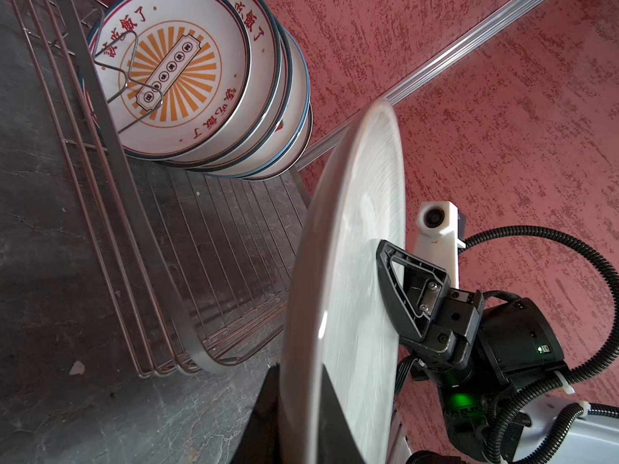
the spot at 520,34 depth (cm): 69.0
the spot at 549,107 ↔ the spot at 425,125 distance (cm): 26.4
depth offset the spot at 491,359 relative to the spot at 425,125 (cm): -49.9
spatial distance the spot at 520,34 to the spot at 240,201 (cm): 81.7
